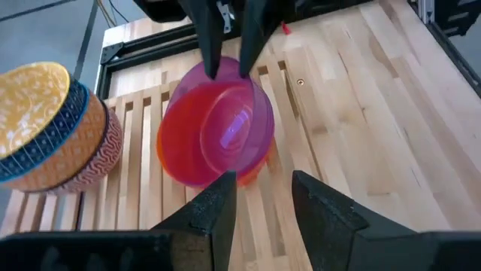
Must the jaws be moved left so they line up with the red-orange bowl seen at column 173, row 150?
yes

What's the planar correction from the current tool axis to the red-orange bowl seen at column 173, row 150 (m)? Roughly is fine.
left: 0.08 m / down: 0.04 m

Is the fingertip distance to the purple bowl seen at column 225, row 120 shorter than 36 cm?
yes

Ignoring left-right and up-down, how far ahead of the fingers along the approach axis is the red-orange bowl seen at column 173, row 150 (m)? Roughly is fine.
0.13 m

